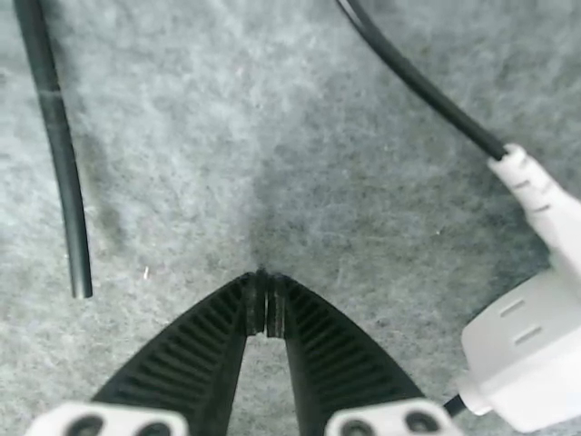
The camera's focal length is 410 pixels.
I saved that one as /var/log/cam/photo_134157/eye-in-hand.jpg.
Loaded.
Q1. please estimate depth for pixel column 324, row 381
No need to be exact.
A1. 87 millimeters

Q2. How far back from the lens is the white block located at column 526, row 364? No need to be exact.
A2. 104 millimeters

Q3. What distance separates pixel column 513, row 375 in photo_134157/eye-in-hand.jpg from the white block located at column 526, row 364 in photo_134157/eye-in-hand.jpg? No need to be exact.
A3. 5 millimeters

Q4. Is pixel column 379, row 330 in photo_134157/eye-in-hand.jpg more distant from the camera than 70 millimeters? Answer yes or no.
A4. Yes

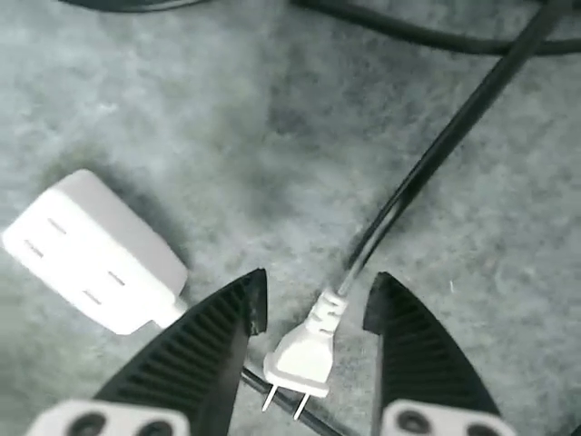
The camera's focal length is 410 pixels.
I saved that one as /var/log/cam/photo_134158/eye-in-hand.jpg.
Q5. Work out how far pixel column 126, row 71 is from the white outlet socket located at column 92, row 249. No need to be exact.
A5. 58 millimeters

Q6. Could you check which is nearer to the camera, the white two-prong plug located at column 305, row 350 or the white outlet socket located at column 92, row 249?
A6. The white outlet socket

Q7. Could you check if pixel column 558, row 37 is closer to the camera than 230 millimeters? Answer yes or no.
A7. Yes

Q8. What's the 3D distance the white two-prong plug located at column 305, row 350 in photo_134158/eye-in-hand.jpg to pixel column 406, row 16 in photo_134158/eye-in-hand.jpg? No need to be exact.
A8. 119 millimeters

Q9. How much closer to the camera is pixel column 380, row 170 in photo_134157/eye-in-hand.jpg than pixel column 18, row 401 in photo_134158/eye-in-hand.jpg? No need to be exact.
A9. 97 millimeters

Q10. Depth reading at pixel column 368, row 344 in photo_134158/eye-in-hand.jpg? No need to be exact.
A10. 162 millimeters

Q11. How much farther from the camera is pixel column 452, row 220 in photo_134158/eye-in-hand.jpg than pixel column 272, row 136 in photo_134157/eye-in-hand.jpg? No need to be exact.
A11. 33 millimeters

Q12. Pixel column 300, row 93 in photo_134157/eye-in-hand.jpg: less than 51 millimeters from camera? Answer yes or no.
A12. No

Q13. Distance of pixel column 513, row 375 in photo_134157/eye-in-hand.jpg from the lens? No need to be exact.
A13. 106 millimeters

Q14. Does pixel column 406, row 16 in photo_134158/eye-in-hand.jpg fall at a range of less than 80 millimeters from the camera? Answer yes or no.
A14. No

